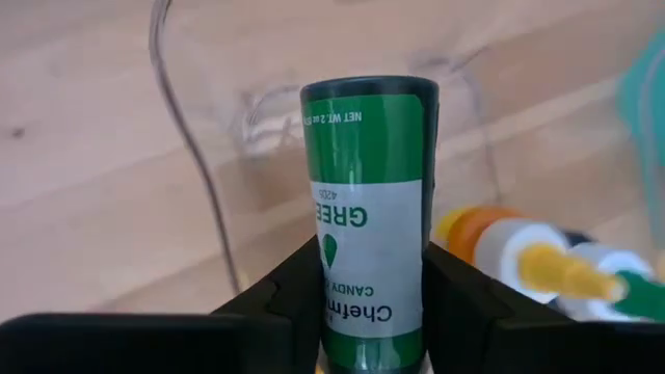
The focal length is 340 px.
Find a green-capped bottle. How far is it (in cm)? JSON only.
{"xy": [368, 113], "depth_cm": 7.1}
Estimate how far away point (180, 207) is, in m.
0.18
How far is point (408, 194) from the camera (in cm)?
7.5
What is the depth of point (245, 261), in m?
0.19
